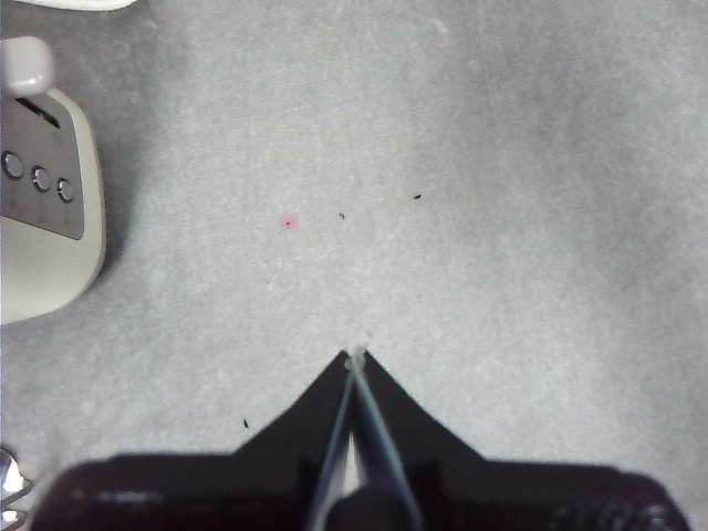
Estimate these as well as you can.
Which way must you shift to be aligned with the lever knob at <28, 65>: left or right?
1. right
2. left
2.
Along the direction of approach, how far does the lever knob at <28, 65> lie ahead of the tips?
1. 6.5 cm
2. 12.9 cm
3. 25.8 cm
2.
